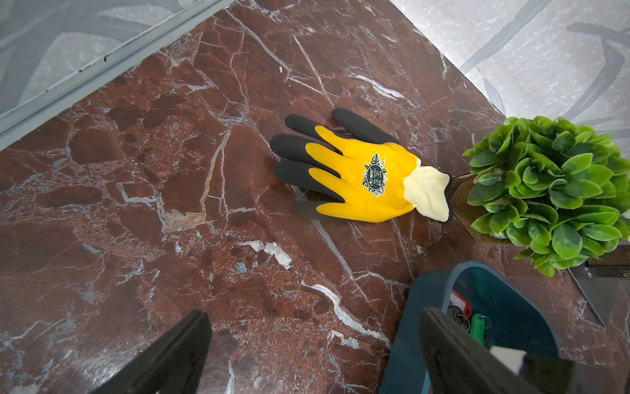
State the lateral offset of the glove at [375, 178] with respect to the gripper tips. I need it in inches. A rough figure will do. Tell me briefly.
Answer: Around 3 in right.
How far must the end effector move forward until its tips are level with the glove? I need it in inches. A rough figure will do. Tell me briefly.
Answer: 7 in from the fingertips.
